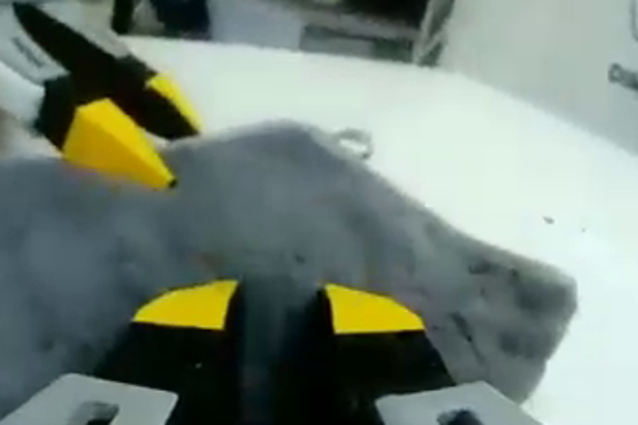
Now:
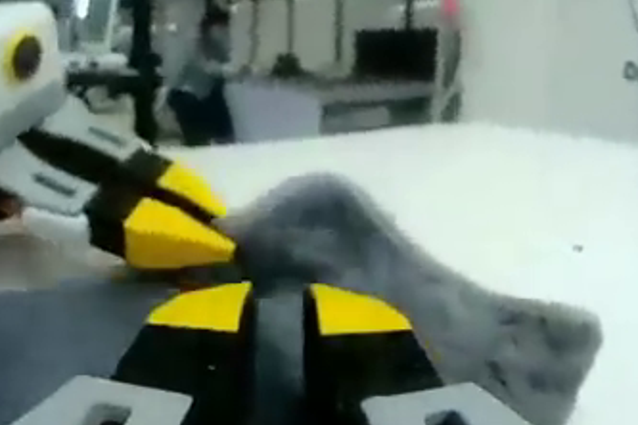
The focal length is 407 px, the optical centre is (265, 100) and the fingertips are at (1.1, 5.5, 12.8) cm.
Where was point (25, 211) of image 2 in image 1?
out of view
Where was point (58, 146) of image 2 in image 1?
[48, 27]
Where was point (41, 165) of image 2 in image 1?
[21, 34]
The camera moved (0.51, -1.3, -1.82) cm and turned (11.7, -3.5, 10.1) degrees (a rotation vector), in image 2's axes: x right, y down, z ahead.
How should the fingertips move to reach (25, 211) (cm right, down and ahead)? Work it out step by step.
In image 1: out of view, so can't triangulate
Estimated depth: about 17.5 cm
Right of the camera: about -12.2 cm
Down from the camera: about 5.6 cm
Offset = (right, down, depth) - fingertips = (-12.2, 5.6, 17.5) - (1.1, 5.5, 12.8) = (-13.3, 0.1, 4.7) cm
Would closing now pinch that exact spot? no
